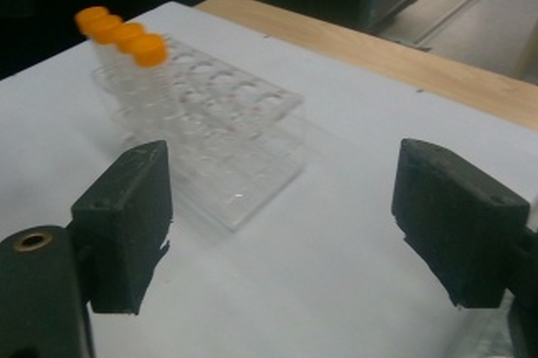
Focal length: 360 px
**Question:** Give me the width of the orange cap near (149, 48), please. I need it in inches.
**Answer:** Approximately 0.8 inches

**Question:** Give the depth of the orange cap near (149, 48) relative to the camera. I need it in inches.
**Answer:** Approximately 8.0 inches

